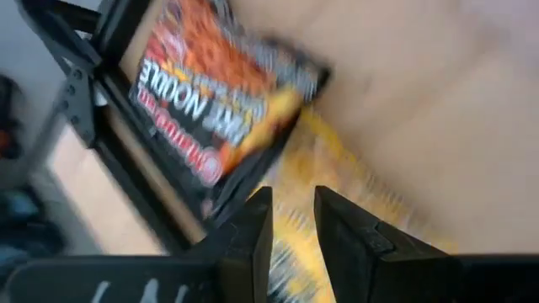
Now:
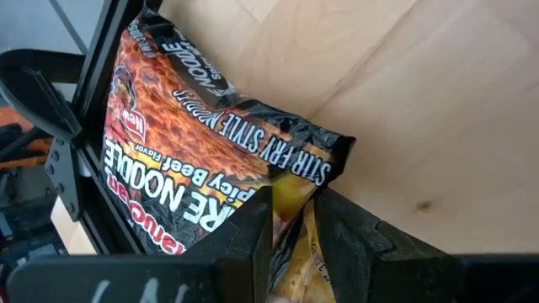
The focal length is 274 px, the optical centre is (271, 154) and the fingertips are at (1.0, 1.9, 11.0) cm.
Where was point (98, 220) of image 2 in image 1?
[110, 145]
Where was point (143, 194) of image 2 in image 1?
[171, 103]
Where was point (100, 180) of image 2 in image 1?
[118, 106]
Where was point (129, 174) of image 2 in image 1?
[162, 87]
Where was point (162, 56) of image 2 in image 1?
out of view
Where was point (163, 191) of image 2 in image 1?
[190, 101]
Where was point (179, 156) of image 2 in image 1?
[208, 73]
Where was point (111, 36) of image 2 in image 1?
out of view
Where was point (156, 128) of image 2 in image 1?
[193, 50]
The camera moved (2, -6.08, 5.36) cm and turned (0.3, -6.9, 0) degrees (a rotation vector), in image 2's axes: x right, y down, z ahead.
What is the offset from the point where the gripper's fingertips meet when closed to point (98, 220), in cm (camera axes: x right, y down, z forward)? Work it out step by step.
Same point in image 1: (110, 145)
Lens distortion: small
With the camera's turn undone = (110, 145) rotated by (-0.3, 6.9, 0) degrees = (152, 147)
Shift in y = 147 − 220 = -73 px
Pixels from centre = 147 − 154 = -7 px
Depth = (focal length × move down − pixels from centre × move ahead) / shift = (274 × (-6.08) − (-7) × 5.36) / (-73) = (-1665.92 − (-37.52)) / (-73) = -1628.4 / (-73) = 22.3 cm
Right of the camera ≈ -14.3 cm
Down from the camera ≈ 5.4 cm
From the fingertips = (right, down, depth) − fingertips = (-14.3, 5.4, 22.3) − (1.0, 1.9, 11.0) = (-15.3, 3.5, 11.3) cm
Between the fingers? no
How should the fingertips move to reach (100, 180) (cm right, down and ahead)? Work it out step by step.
Same point in image 1: (118, 106)
Lens distortion: small
With the camera's turn undone = (118, 106) rotated by (-0.3, 6.9, 0) degrees = (159, 110)
Shift in y = 110 − 180 = -70 px
Pixels from centre = 110 − 154 = -44 px
Depth = (focal length × move down − pixels from centre × move ahead) / shift = (274 × (-6.08) − (-44) × 5.36) / (-70) = (-1665.92 − (-235.84)) / (-70) = -1430.08 / (-70) = 20.4 cm
Right of the camera ≈ -12.9 cm
Down from the camera ≈ 2.0 cm
From the fingertips = (right, down, depth) − fingertips = (-12.9, 2.0, 20.4) − (1.0, 1.9, 11.0) = (-13.9, 0.1, 9.4) cm
Between the fingers? no
